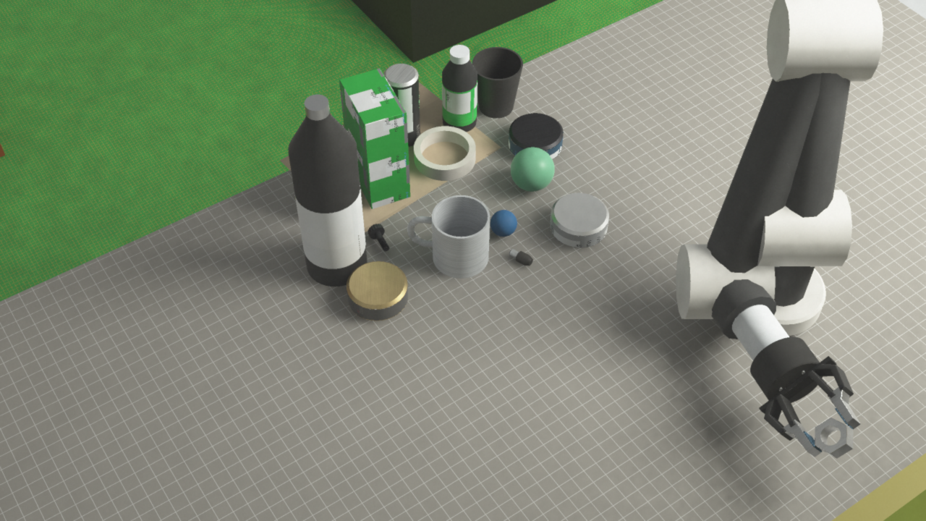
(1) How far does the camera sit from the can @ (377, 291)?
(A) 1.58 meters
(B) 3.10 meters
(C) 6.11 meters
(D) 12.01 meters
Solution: (A)
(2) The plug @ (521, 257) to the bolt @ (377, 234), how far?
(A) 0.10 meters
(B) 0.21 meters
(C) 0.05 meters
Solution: (B)
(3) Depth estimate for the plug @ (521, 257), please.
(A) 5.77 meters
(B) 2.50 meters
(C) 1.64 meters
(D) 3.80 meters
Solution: (C)
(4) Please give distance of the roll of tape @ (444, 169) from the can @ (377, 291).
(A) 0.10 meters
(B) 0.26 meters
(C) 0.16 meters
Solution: (B)
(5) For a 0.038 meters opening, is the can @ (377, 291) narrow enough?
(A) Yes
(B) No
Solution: (B)
